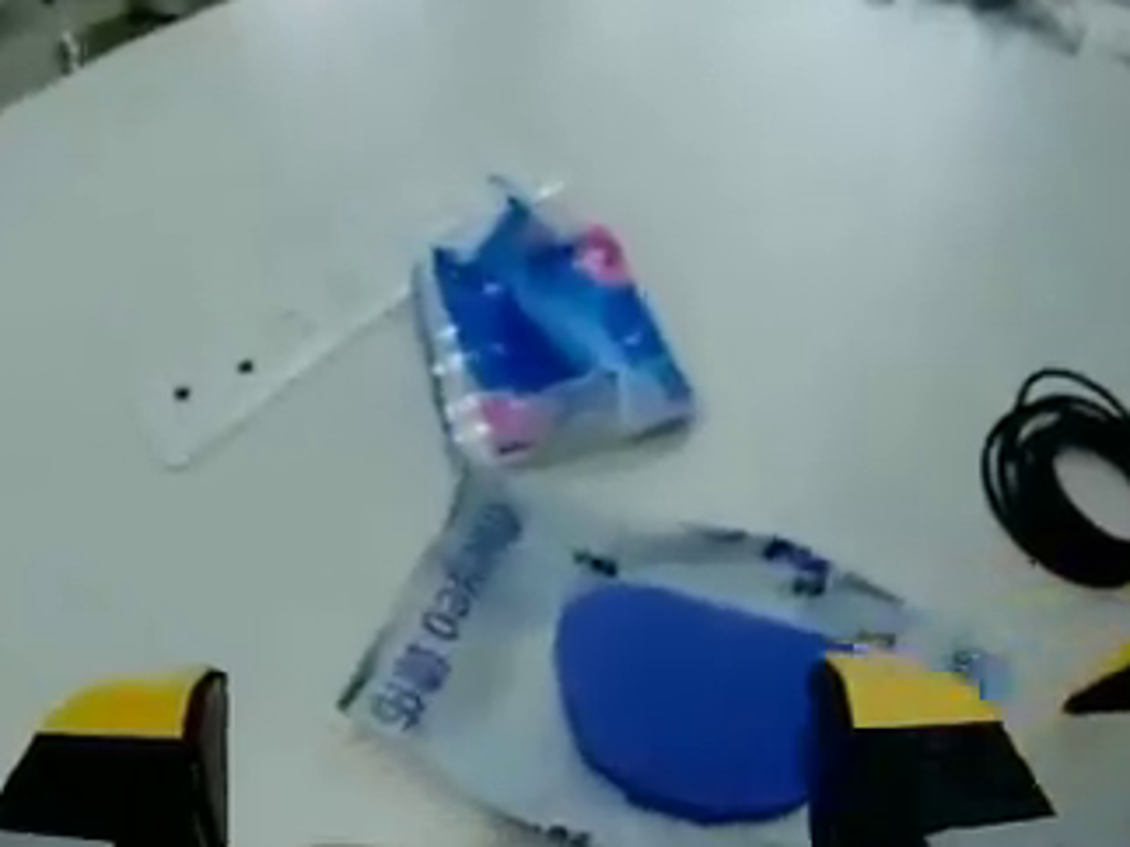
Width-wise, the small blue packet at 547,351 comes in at 4.3 inches.
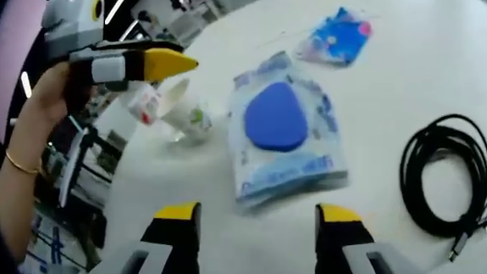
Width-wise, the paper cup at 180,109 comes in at 2.1 inches.
